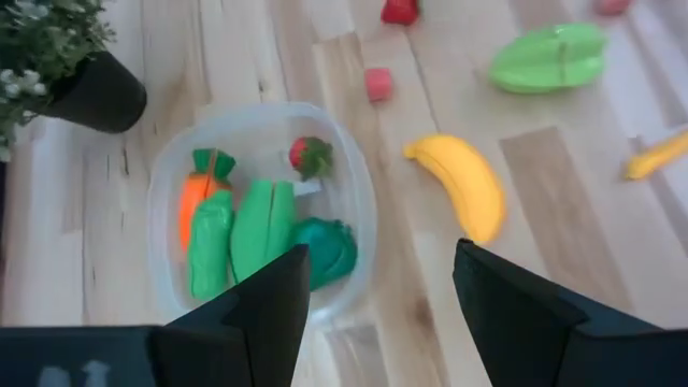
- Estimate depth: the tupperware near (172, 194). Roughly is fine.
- 28 cm
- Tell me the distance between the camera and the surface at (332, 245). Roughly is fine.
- 24 cm
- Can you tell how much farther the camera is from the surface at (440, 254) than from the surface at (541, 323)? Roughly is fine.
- 20 cm
